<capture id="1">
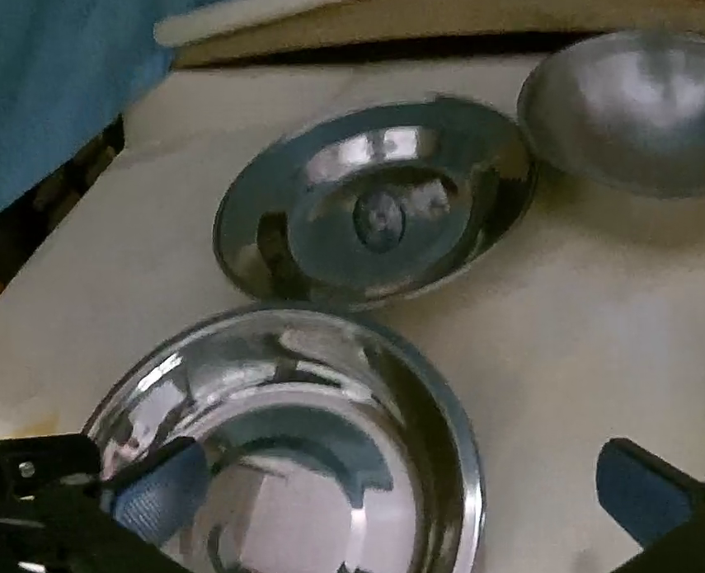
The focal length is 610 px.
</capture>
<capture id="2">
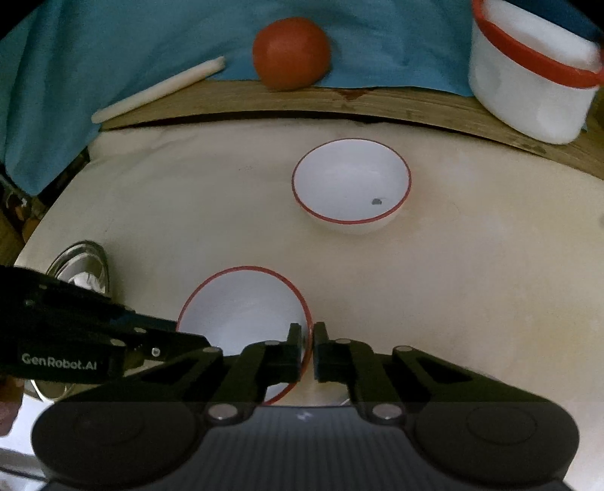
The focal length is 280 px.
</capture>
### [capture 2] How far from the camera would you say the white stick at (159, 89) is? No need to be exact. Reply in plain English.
The image puts the white stick at (159, 89) at a depth of 27 centimeters.

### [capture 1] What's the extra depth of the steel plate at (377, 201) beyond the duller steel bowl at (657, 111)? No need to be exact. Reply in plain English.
The additional distance from the camera to the steel plate at (377, 201), beyond the duller steel bowl at (657, 111), is 6 centimeters.

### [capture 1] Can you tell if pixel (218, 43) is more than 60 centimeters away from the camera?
No.

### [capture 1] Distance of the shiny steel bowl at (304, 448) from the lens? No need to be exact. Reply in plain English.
The shiny steel bowl at (304, 448) sits 22 centimeters from the camera.

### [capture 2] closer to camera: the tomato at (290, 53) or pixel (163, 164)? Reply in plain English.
Of the tomato at (290, 53) and pixel (163, 164), the camera is closer to the tomato at (290, 53).

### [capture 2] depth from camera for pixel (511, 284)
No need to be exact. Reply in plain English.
Along the camera's viewing axis, pixel (511, 284) is 16 centimeters out.

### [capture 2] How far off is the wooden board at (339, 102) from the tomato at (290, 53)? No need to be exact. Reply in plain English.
Going straight from the tomato at (290, 53) to the wooden board at (339, 102) covers 6 centimeters.

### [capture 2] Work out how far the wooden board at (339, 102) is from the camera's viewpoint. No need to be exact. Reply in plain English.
The estimated depth of the wooden board at (339, 102) from the camera is 20 centimeters.

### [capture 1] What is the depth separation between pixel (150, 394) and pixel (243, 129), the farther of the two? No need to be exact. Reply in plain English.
Subtracting the depth of pixel (150, 394) from that of pixel (243, 129) gives 17 centimeters.

